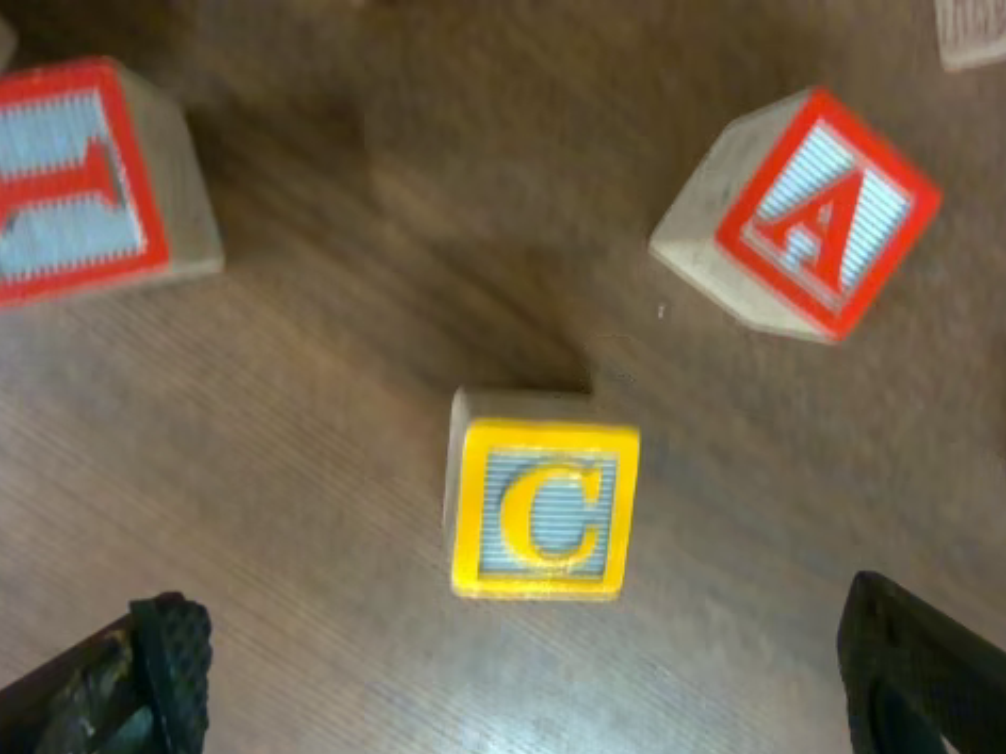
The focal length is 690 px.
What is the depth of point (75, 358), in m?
0.131
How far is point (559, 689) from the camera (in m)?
0.155
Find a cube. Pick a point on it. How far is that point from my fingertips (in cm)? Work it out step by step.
Where the fingertips would meet: pixel (495, 629), depth ≈ 9.5 cm
Cube: pixel (54, 148), depth ≈ 9.8 cm
Forward = object depth − fingertip depth = 9.8 − 9.5 = 0.3 cm
Right of the fingertips ≈ -6.3 cm
Down from the fingertips ≈ -6.7 cm
Total distance = √(forward² + right² + down²) = √(0.3² + (-6.3)² + (-6.7)²) = 9.2 cm
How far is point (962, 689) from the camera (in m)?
0.068
